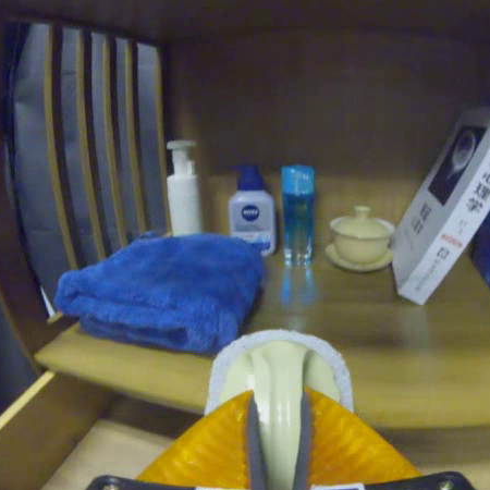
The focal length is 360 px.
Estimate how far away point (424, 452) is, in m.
0.295
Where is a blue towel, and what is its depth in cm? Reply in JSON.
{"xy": [168, 288], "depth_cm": 28.8}
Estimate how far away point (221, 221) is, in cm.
55.9
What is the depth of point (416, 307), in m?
0.358
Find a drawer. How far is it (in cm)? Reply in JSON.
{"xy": [32, 445], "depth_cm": 23.4}
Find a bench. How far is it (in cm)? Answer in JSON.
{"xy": [445, 364], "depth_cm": 26.9}
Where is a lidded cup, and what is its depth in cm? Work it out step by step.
Location: (360, 239)
Endpoints: (331, 237), (390, 241)
Size in pixels = √((390 - 331)² + (241 - 237)²) = 59 px
Actual size ≈ 7.1 cm
Depth = focal length · actual size / size in pixels = 360 · 7.1 / 59 = 43.3 cm
